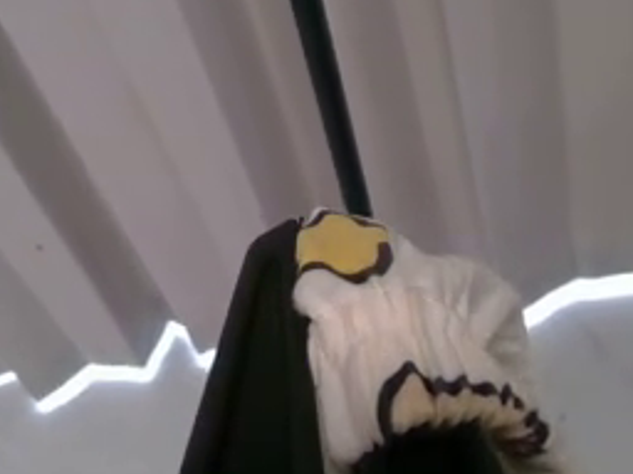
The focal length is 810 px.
> Is the spot at <8, 43> out past 2 m from the camera?
No.
> What is the distance between the spot at <448, 240> and the spot at <8, 43>, measured point to point? Give it in m.
0.77
> Tell me the distance between the spot at <315, 48> and the spot at <609, 388>. Give it in m.
1.03
> What's the camera depth reading for the spot at <609, 388>? Give it in m.
1.37
> At what distance from the camera does the spot at <315, 48> appear? Give it in m.
0.55
> Say the depth of the spot at <102, 457>. Give it in m.
1.48
